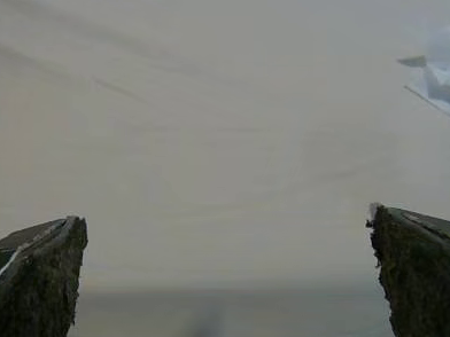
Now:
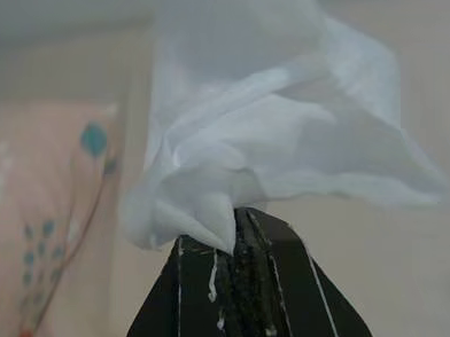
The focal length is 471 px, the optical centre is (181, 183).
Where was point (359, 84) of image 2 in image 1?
moved
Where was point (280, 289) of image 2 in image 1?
on the gripper
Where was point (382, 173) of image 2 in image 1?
moved
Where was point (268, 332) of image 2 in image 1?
on the gripper
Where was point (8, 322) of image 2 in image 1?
out of view
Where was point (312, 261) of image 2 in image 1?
on the gripper
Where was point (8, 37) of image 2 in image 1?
out of view
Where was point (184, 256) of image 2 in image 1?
on the gripper
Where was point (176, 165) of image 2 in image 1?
moved
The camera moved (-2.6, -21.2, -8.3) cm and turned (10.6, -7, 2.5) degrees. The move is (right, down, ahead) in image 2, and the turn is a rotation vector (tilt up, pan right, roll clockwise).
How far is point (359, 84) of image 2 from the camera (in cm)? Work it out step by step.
In image 1: it moved, so can't triangulate
Depth ~ 10.3 cm
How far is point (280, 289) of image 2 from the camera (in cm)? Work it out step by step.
In image 1: it moves with the camera, so can't triangulate
Depth ~ 7.0 cm
